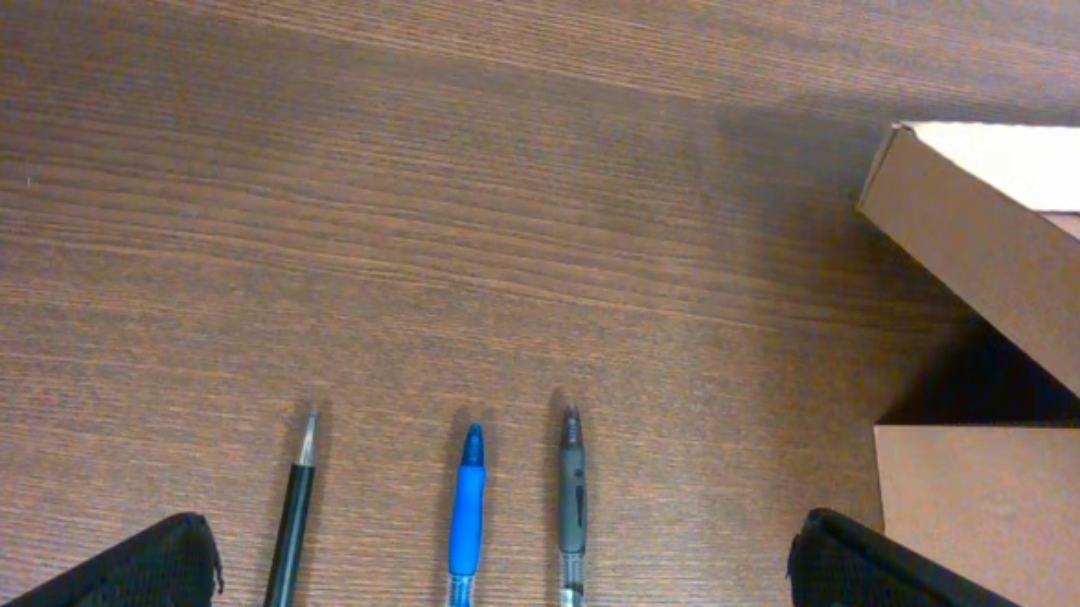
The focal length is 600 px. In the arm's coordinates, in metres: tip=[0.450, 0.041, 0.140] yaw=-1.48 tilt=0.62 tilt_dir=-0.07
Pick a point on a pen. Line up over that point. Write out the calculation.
Pen: pixel (471, 475)
Going straight down, the gripper lands at: (469, 474)
Gap right in the image ≈ 0.001 m
Gap up in the image ≈ 0.000 m
Image right, in the arm's axes = (cos(yaw), sin(yaw)) = (cos(-1.48), sin(-1.48)) = (0.091, -0.996)
Image up, in the arm's axes = (-sin(yaw), cos(yaw)) = (0.996, 0.091)
Move = gap right × image right + gap up × image up = 0.001 × (0.091, -0.996) + 0.000 × (0.996, 0.091) = (0.000, -0.001) m
Target = tip + move = (0.450, 0.041) + (0.000, -0.001) = (0.450, 0.040) m
Distance to move = √(0.000² + (-0.001)²) = 0.001 m
Already lined up (within 0.02 m)? 0.001 < 0.02, so yes
